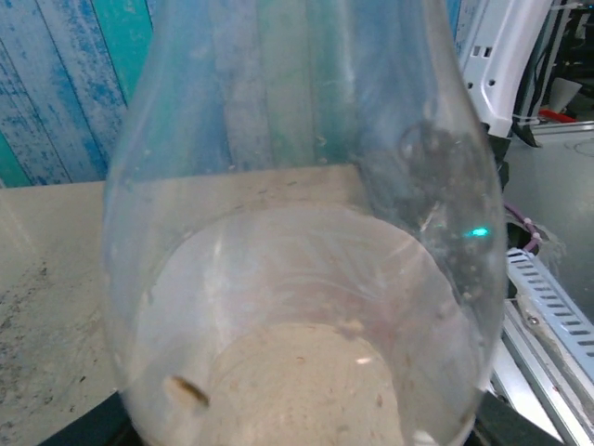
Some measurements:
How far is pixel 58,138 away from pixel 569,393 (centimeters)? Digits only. 81.4
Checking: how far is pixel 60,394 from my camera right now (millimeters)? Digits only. 309
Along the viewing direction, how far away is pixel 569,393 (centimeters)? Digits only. 28.4
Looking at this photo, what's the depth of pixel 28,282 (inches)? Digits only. 17.0
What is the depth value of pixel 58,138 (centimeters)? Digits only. 66.4
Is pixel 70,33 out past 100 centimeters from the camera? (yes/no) no
